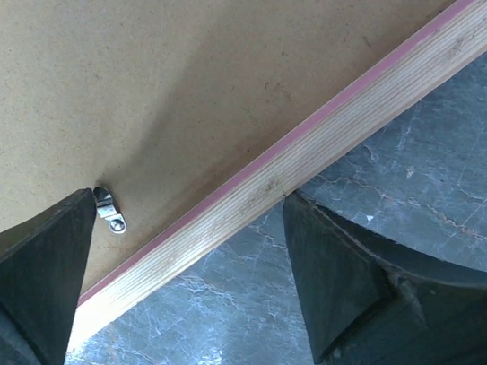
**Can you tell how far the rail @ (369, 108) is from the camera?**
0.127 m.

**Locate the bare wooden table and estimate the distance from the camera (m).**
This image doesn't seem to have a bare wooden table in it.

